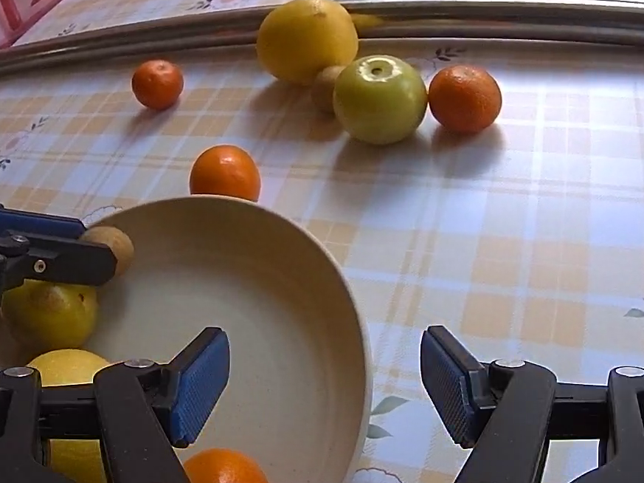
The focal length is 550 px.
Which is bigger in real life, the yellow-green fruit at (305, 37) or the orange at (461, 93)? yellow-green fruit
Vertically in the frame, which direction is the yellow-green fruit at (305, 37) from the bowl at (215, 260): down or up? up
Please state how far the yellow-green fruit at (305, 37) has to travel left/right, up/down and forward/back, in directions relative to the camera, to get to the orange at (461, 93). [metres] right: 0.078, down: 0.042 and back: 0.047
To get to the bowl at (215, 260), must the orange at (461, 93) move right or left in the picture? left
